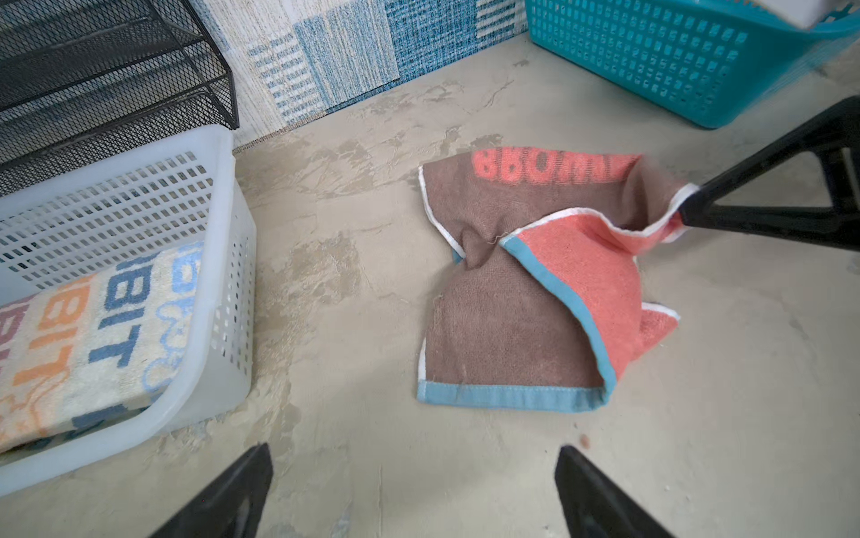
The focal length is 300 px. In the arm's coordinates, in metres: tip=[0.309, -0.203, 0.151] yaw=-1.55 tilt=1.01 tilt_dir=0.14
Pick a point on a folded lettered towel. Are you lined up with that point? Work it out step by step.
Folded lettered towel: at (92, 335)
Spot straight below the gripper: (446, 441)
Offset right in the image ≈ -0.291 m
Offset up in the image ≈ 0.076 m
Image right, in the arm's axes = (cos(yaw), sin(yaw)) = (cos(-1.55), sin(-1.55)) = (0.021, -1.000)
Image up, in the arm's axes = (-sin(yaw), cos(yaw)) = (1.000, 0.021)
Move = offset right * image right + offset up * image up = -0.291 * (0.021, -1.000) + 0.076 * (1.000, 0.021) = (0.070, 0.293) m
Goal = tip + move = (0.309, -0.203) + (0.070, 0.293) = (0.379, 0.090) m
Length of the move = sqrt(0.070^2 + 0.293^2) = 0.301 m
Lined up (within 0.02 m)? 0.301 >= 0.02, so no
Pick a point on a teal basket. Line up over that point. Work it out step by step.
Teal basket: at (675, 57)
Spot straight below the gripper: (446, 441)
Offset right in the image ≈ 0.248 m
Offset up in the image ≈ 0.302 m
Image right, in the arm's axes = (cos(yaw), sin(yaw)) = (cos(-1.55), sin(-1.55)) = (0.021, -1.000)
Image up, in the arm's axes = (-sin(yaw), cos(yaw)) = (1.000, 0.021)
Move = offset right * image right + offset up * image up = 0.248 * (0.021, -1.000) + 0.302 * (1.000, 0.021) = (0.307, -0.242) m
Goal = tip + move = (0.309, -0.203) + (0.307, -0.242) = (0.616, -0.445) m
Length of the move = sqrt(0.307^2 + (-0.242)^2) = 0.391 m
Already lined up (within 0.02 m)? 0.391 >= 0.02, so no
